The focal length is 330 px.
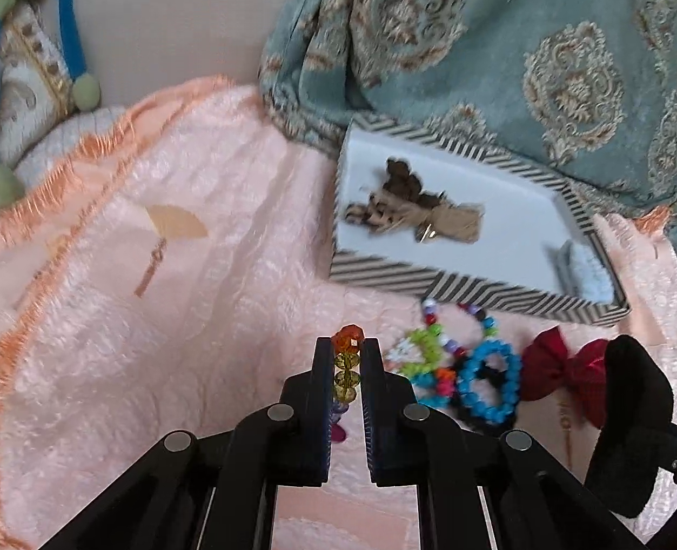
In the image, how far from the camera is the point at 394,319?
248 mm

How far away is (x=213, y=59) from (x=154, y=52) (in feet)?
0.385

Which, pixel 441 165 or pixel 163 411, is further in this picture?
pixel 441 165

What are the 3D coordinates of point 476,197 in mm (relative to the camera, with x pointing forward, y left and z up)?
(371, -167, 93)

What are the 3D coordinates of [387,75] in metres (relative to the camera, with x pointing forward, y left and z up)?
(0.402, -0.067, 0.278)

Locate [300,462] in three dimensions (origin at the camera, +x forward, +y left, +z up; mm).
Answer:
(67, 9, -42)

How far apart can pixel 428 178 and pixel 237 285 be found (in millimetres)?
261

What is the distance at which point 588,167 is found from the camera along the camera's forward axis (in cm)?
42.7

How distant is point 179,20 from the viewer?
1.233ft

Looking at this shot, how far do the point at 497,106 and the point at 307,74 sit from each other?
0.892ft

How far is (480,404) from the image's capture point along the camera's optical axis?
0.653 feet

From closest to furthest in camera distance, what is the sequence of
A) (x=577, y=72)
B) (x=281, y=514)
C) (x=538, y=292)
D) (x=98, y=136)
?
(x=281, y=514) → (x=538, y=292) → (x=98, y=136) → (x=577, y=72)

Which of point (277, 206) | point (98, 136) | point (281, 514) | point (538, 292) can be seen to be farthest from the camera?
point (98, 136)

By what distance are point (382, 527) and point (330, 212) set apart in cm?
25.9

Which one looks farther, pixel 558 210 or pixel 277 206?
pixel 558 210

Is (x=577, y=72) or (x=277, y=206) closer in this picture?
(x=277, y=206)

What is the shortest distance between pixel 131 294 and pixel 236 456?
8.43 inches

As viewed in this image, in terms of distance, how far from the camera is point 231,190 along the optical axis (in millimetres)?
315

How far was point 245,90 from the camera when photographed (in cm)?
39.3

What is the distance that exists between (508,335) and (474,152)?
0.821ft

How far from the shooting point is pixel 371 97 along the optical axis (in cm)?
41.0

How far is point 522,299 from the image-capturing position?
251mm

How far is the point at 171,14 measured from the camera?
366 millimetres
